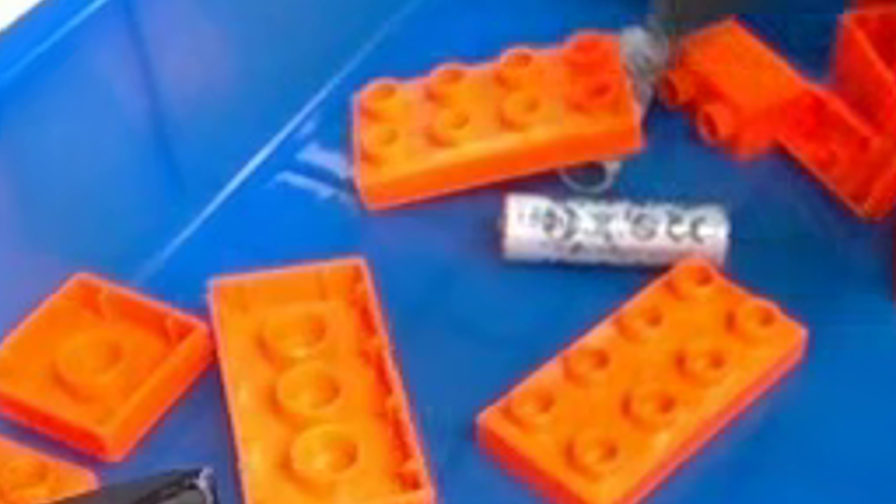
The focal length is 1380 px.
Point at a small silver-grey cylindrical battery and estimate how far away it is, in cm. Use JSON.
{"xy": [582, 232], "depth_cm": 27.6}
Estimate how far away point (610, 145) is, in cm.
28.9
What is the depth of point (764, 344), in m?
0.258
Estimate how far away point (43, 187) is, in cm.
24.4
